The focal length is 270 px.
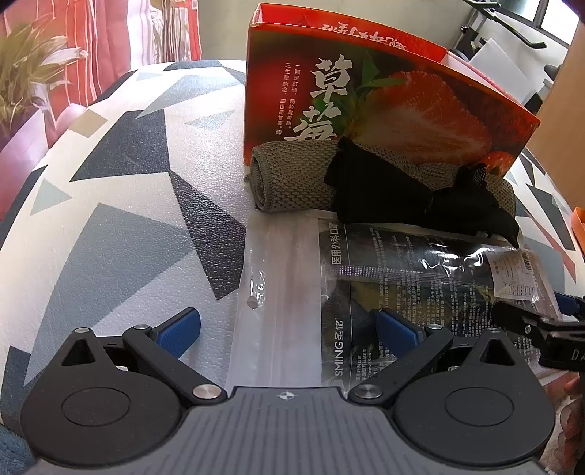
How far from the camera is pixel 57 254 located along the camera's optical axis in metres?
0.162

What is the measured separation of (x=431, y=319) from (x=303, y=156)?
151 mm

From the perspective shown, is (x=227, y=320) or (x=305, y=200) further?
(x=305, y=200)

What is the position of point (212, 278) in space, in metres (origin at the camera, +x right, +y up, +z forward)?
(-0.049, -0.020, 0.174)

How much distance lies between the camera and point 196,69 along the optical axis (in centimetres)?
38.9

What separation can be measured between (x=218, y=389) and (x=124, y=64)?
0.573 m

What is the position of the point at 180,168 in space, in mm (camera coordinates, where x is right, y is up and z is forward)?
(-99, 72, 230)

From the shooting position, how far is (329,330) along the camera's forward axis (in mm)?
155

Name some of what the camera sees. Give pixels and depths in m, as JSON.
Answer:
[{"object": "strawberry box", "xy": [384, 99], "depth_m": 0.185}, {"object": "rolled towel", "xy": [289, 179], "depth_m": 0.196}, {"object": "table", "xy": [121, 227], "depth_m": 0.186}]

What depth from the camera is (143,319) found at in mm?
150

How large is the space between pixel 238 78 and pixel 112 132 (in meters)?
0.215

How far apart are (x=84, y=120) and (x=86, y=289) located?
0.279 meters

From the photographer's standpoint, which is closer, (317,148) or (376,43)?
(376,43)

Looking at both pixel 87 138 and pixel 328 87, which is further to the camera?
pixel 87 138

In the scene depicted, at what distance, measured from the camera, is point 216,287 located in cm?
17.1

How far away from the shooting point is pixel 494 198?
0.635 ft

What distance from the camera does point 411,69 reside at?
161mm

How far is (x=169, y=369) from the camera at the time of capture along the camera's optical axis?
0.224 feet
